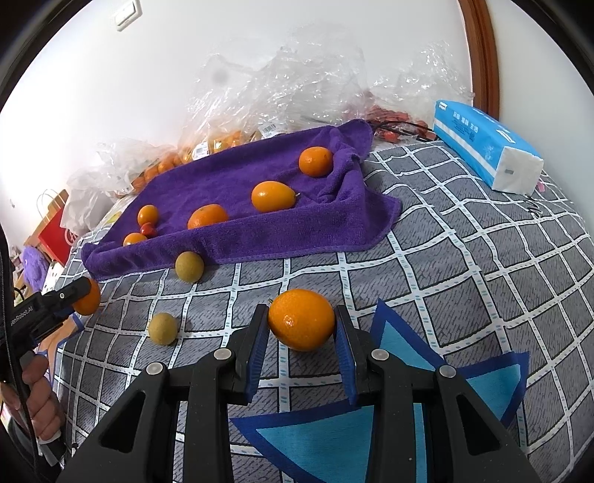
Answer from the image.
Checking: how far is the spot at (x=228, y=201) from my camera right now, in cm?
26 centimetres
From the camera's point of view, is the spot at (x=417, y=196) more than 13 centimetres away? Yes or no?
yes
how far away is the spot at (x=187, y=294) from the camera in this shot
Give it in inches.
7 inches
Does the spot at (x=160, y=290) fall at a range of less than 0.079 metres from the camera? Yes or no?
no
